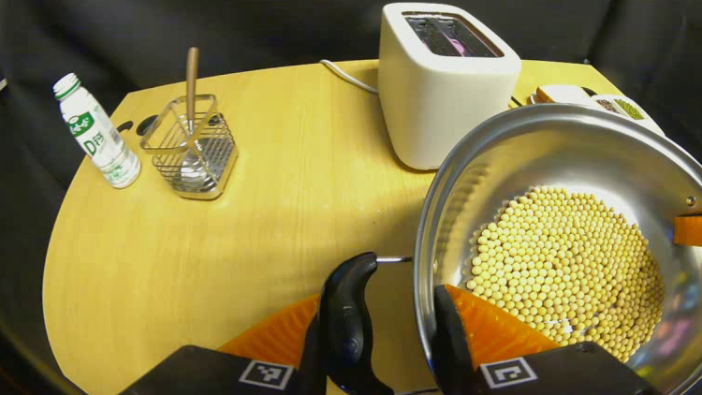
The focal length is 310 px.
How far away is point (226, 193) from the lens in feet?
1.23

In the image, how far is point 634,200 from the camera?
0.18 meters

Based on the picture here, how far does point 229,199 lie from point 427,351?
33.4cm

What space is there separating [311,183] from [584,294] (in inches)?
12.90

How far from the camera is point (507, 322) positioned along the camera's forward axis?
0.10 meters

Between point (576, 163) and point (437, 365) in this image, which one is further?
point (576, 163)

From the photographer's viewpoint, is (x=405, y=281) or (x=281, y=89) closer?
(x=405, y=281)

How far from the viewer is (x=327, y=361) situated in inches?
3.92

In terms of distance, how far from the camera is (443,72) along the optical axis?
0.23 m

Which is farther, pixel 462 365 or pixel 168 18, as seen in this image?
pixel 168 18

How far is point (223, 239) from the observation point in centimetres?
33.7

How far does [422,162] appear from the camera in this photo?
1.167ft

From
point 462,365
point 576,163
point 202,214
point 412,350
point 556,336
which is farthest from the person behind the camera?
point 202,214

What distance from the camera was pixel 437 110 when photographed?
0.28 metres

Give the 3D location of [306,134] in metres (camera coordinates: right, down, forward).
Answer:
(-0.068, -0.105, 0.434)

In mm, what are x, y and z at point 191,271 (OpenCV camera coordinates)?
(-188, 104, 309)

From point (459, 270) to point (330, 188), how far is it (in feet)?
0.75

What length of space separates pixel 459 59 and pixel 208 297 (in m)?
0.38

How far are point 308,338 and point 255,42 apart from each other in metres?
0.67

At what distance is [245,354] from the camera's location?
0.08 m

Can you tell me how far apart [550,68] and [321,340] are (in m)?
0.73

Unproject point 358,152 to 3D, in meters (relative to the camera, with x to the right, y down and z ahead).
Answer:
(0.009, -0.071, 0.410)

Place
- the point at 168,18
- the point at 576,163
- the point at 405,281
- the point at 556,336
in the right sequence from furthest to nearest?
1. the point at 168,18
2. the point at 405,281
3. the point at 576,163
4. the point at 556,336
